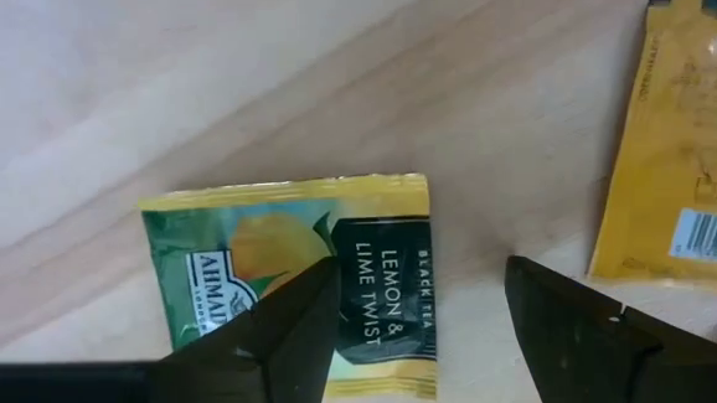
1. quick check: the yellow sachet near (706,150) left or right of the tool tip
Right
